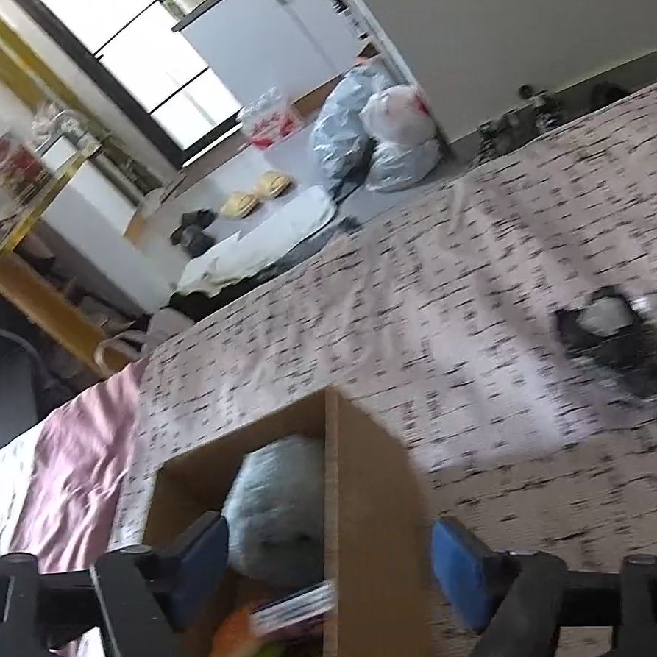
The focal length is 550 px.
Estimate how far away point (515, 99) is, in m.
1.220
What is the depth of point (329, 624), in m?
0.200
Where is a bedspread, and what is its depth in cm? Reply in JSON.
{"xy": [608, 201], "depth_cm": 38.2}
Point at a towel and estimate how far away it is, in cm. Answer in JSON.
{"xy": [277, 504], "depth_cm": 28.2}
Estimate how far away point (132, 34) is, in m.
2.343
